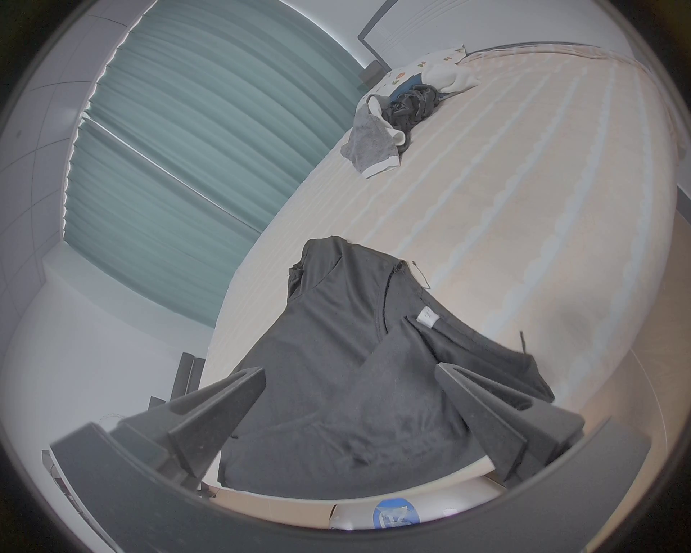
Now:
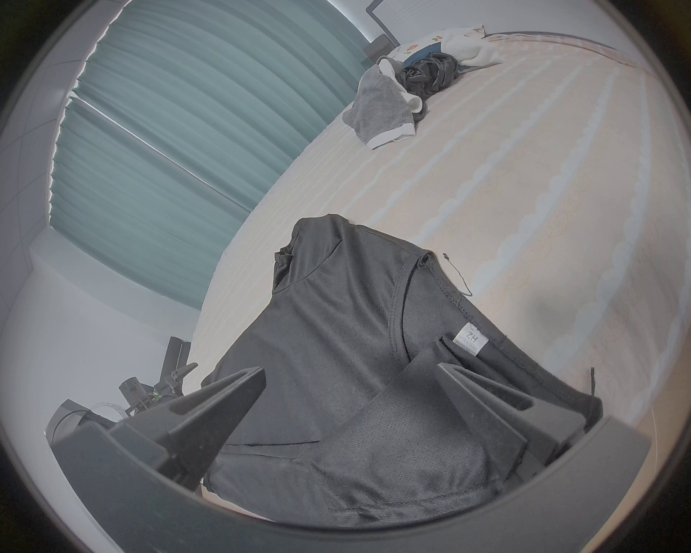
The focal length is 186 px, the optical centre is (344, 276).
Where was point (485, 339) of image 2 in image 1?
[437, 316]
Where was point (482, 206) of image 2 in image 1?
[442, 224]
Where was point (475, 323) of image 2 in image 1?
[430, 306]
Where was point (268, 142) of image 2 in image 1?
[275, 167]
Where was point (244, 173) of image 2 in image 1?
[254, 197]
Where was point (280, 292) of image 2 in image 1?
[294, 300]
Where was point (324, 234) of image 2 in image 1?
[328, 252]
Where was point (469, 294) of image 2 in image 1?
[428, 287]
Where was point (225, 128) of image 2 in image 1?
[235, 155]
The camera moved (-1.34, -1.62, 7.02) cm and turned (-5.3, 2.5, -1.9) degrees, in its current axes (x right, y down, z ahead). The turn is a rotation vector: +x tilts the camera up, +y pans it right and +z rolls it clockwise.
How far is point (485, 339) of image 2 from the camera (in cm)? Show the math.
Match in image 1: (437, 316)
Lens distortion: too large to triangulate
Depth by eye ≈ 10.1 cm
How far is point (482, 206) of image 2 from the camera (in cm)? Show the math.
Match in image 1: (442, 224)
Lens distortion: too large to triangulate
Depth by eye ≈ 14.6 cm
